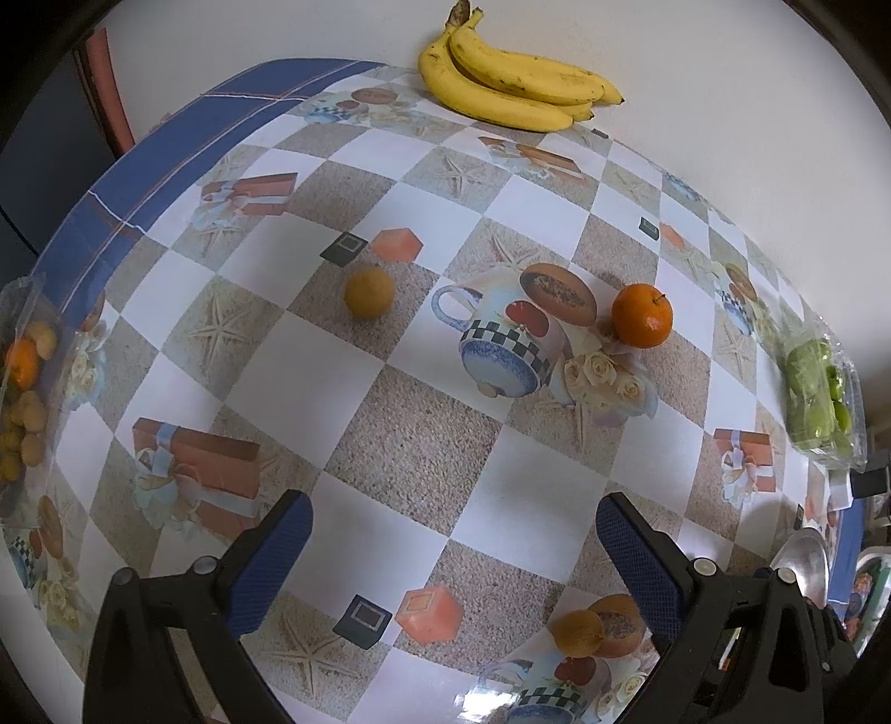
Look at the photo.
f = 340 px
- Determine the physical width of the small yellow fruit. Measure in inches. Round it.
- Somewhere near 1 inch.
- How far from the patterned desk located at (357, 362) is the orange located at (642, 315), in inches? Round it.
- Just about 6 inches.
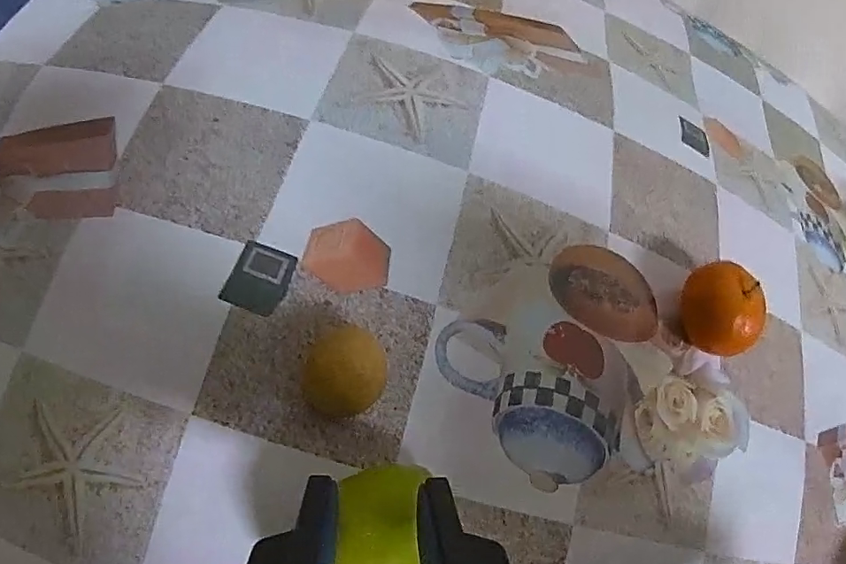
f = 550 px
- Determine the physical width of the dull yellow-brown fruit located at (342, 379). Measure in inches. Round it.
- Somewhere near 1 inch.
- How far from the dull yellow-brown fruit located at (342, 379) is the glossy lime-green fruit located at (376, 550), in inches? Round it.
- Just about 2 inches.
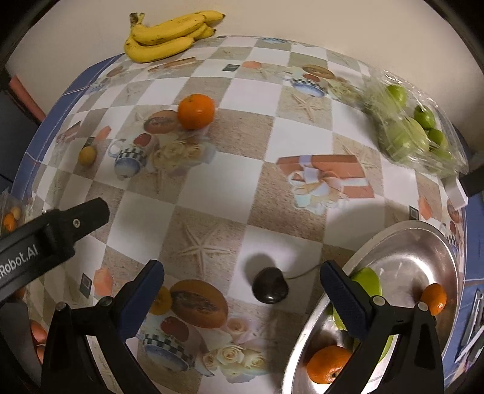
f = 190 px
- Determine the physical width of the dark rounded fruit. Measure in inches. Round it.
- Somewhere near 1 inch.
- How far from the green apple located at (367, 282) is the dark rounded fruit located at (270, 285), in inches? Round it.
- Just about 3 inches.
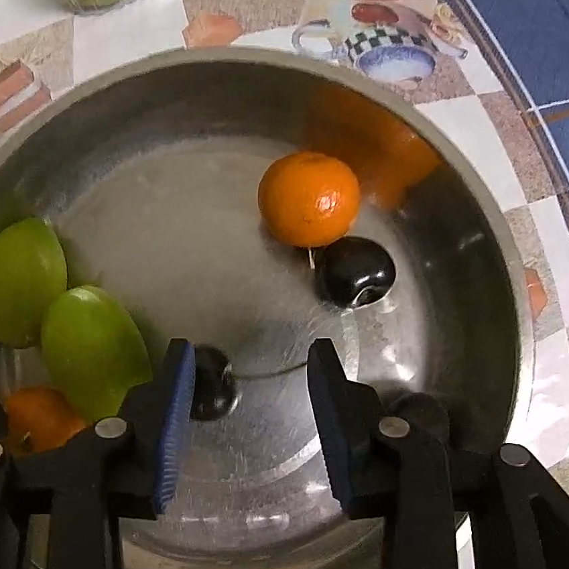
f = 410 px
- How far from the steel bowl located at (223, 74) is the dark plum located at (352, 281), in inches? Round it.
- Just about 4 inches.
